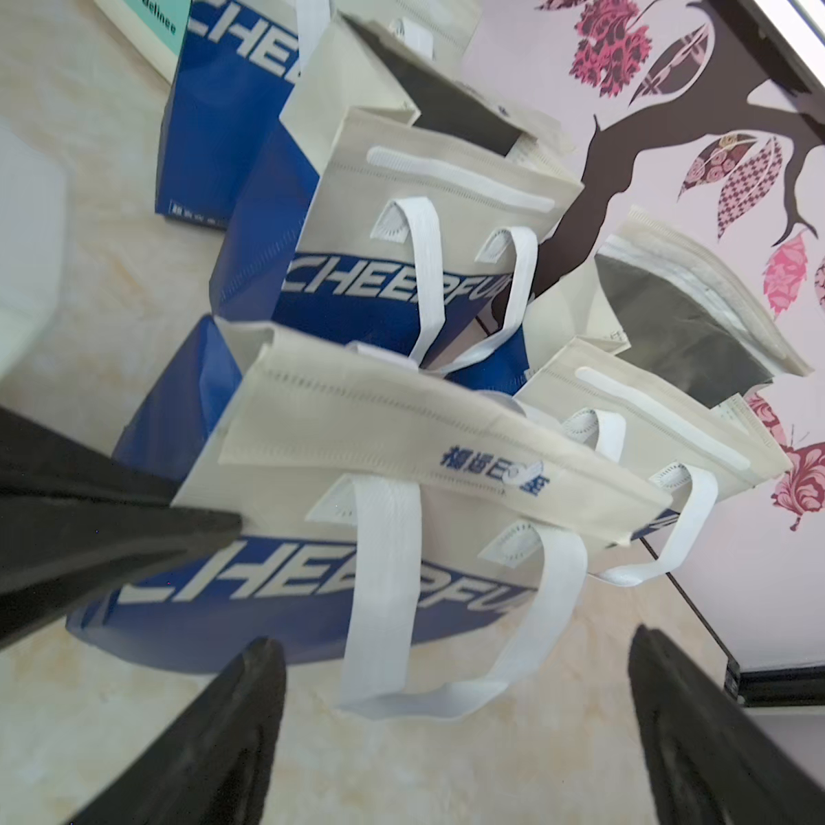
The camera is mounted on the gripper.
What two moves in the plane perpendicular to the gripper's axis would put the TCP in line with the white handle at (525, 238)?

right by 1.8 inches and up by 1.4 inches

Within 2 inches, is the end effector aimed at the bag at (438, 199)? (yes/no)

no

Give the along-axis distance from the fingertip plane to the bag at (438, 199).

about 9.7 inches

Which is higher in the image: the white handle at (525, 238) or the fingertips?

the white handle at (525, 238)

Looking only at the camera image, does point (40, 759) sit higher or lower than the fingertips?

lower

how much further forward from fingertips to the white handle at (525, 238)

about 10.8 inches

